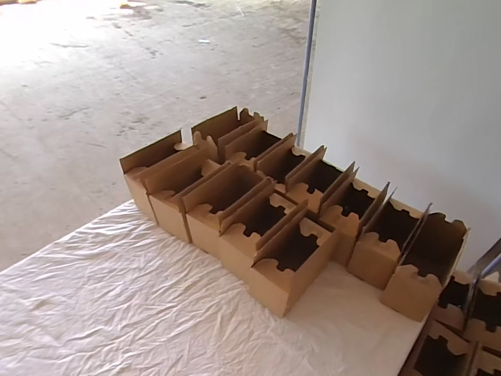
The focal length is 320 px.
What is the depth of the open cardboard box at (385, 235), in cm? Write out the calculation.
Endpoints: (403, 204), (361, 280)
Actual size ≈ 22.3 cm
Size in the image = √((403 - 361)² + (280 - 204)²) = 87 px
Distance from the camera = focal length · actual size / size in the image = 320 · 22.3 / 87 = 82.0 cm
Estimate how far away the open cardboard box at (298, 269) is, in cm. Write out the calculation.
Endpoints: (324, 223), (259, 302)
Actual size ≈ 24.3 cm
Size in the image = √((324 - 259)² + (302 - 223)²) = 102 px
Distance from the camera = focal length · actual size / size in the image = 320 · 24.3 / 102 = 76.2 cm
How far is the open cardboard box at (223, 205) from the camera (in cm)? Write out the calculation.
Endpoints: (248, 167), (192, 243)
Actual size ≈ 25.0 cm
Size in the image = √((248 - 192)² + (243 - 167)²) = 94 px
Distance from the camera = focal length · actual size / size in the image = 320 · 25.0 / 94 = 85.1 cm
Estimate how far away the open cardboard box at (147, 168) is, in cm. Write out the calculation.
Endpoints: (180, 129), (136, 205)
Actual size ≈ 25.0 cm
Size in the image = √((180 - 136)² + (205 - 129)²) = 88 px
Distance from the camera = focal length · actual size / size in the image = 320 · 25.0 / 88 = 90.9 cm
